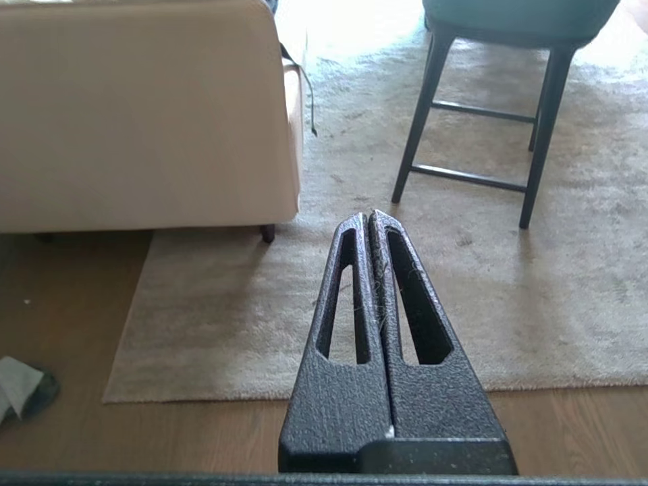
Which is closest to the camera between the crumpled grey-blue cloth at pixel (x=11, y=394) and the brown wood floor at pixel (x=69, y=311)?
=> the crumpled grey-blue cloth
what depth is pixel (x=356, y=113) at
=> 159cm
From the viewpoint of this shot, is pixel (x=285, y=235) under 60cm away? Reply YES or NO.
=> NO
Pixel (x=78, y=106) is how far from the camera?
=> 82cm
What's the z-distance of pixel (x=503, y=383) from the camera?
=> 93cm
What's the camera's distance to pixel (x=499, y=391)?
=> 93cm
